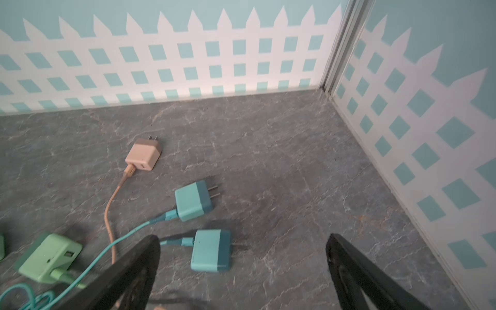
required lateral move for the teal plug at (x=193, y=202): left
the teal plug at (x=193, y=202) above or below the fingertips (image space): above
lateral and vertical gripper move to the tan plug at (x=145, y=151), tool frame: left: 164mm and down: 50mm
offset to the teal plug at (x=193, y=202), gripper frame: left: 67mm, down: 85mm and forward: 123mm
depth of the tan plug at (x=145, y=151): 295mm
